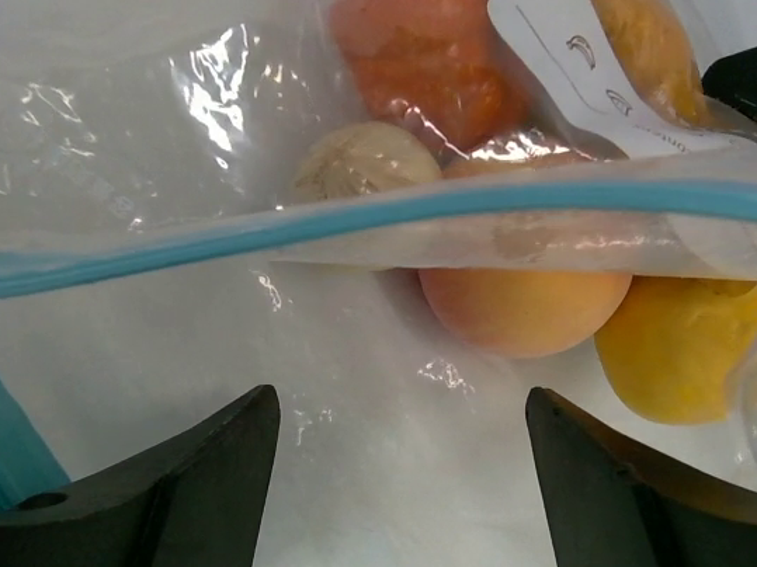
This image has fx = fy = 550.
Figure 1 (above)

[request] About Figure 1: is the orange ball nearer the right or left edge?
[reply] right
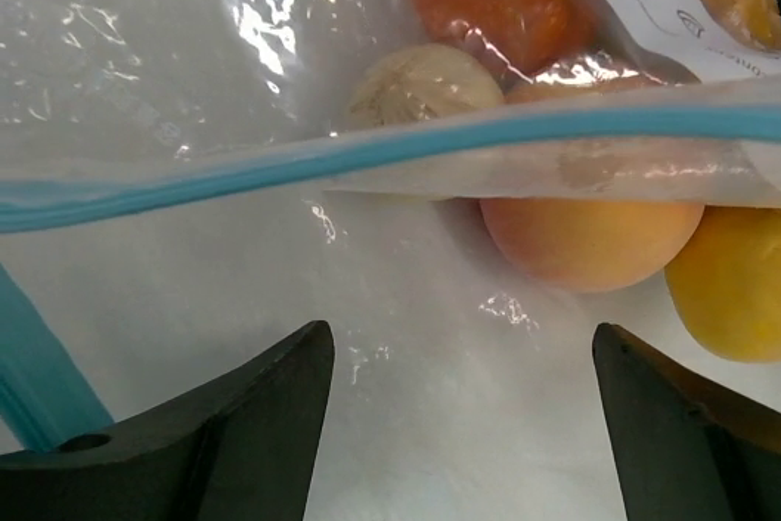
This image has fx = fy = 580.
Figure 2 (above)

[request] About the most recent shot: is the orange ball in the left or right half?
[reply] right
